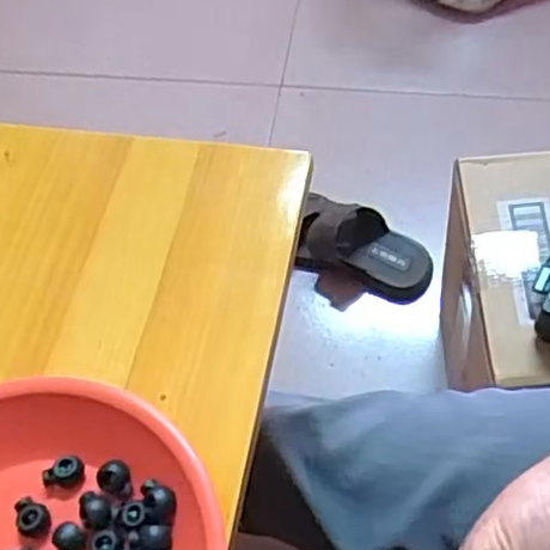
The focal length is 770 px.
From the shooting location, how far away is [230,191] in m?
0.500

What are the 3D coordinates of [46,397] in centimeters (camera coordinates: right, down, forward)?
(-11.6, 6.3, 42.1)

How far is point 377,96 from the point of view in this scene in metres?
1.102

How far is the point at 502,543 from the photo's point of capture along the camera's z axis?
33.8cm

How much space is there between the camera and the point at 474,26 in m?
1.124

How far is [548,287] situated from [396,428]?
16.8 cm

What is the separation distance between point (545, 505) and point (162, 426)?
194 millimetres

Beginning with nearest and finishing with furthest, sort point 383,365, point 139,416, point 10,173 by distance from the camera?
point 139,416
point 10,173
point 383,365

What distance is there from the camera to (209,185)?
501mm

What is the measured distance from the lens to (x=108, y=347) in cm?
45.8

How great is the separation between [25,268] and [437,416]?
0.301 m

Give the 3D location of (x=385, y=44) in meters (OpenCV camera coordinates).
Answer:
(0.167, -0.343, 1.120)

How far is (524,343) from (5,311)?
0.386 m

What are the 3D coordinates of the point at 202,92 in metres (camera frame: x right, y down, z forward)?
(-0.099, -0.264, 1.122)

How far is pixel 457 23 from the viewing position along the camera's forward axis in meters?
1.126

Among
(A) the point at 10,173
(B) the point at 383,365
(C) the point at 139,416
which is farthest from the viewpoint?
(B) the point at 383,365

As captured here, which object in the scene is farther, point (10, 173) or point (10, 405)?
point (10, 173)

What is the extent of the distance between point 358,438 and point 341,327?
38.6cm

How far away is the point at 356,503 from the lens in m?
0.561

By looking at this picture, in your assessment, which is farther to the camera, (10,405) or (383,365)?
(383,365)

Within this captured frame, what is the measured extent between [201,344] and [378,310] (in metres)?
0.534

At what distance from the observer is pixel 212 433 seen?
16.60 inches
